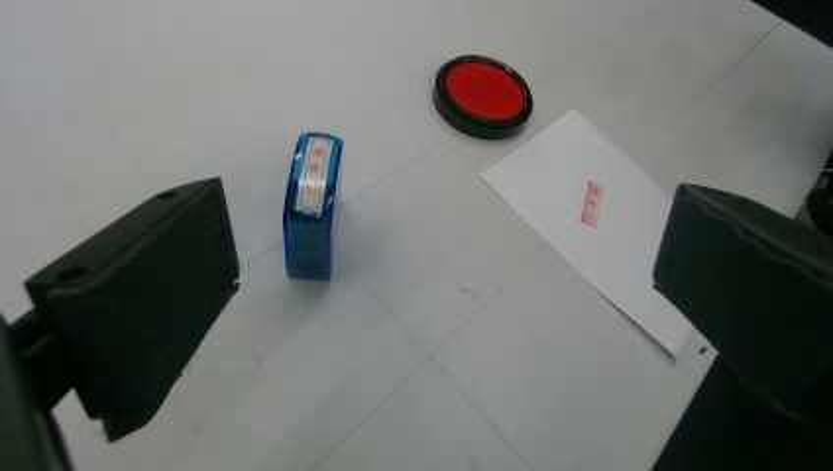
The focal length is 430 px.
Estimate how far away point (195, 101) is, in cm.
24.9
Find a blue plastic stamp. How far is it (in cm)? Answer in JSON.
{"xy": [317, 159], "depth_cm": 17.6}
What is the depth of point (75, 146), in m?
0.22
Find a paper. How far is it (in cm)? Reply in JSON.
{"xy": [568, 181], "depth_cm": 27.7}
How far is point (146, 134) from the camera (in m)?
0.23
